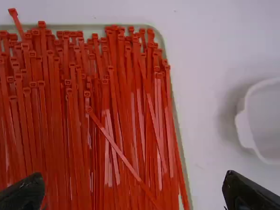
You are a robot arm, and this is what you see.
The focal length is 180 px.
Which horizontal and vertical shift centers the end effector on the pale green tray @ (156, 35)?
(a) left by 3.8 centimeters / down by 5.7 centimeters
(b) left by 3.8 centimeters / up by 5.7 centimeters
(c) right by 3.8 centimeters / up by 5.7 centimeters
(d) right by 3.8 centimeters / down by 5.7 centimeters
(c) right by 3.8 centimeters / up by 5.7 centimeters
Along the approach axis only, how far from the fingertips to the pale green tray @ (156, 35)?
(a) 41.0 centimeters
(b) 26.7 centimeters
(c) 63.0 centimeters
(b) 26.7 centimeters
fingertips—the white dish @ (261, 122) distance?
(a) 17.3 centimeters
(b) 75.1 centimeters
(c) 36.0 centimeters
(c) 36.0 centimeters
